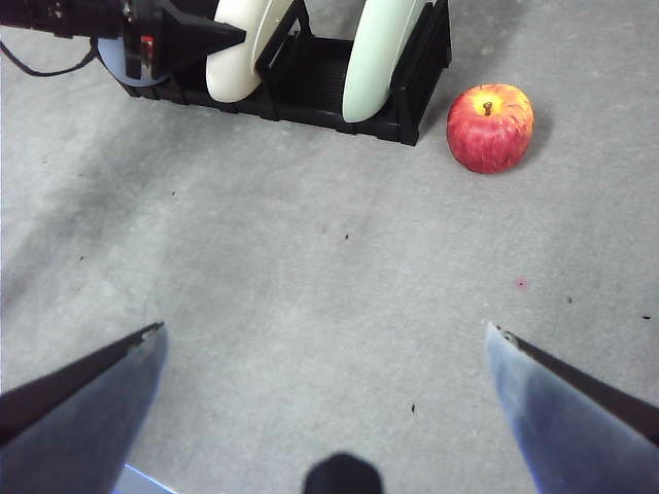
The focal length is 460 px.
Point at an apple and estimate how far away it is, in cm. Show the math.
Pixel: (491, 128)
Edges: (490, 83), (490, 173)
Size in pixels = 173 - 83 = 90 px
Actual size ~ 7.5 cm
Depth = focal length * actual size / size in pixels = 460 * 7.5 / 90 = 38.3 cm
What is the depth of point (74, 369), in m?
0.10
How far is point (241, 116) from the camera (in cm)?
54.7
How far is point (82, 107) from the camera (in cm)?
63.3
